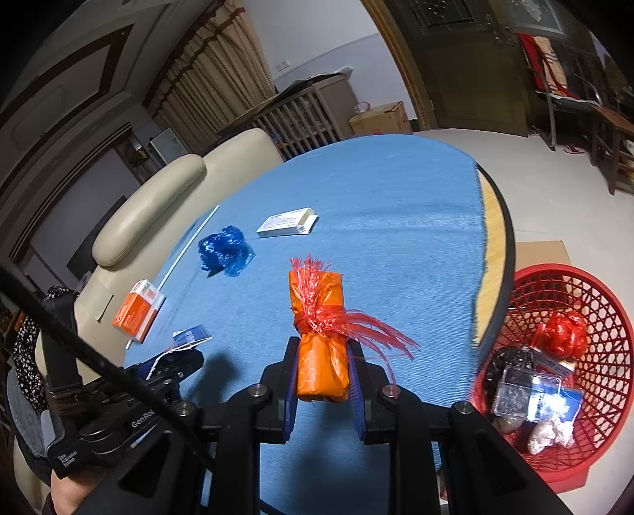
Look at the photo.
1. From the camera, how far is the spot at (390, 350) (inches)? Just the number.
7.5
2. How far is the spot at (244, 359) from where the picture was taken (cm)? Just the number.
25.9
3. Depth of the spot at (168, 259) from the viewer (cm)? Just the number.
68.5
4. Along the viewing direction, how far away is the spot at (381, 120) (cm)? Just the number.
174.0
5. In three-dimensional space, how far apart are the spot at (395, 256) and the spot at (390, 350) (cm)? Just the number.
10.9
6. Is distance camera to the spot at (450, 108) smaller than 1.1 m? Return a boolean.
False
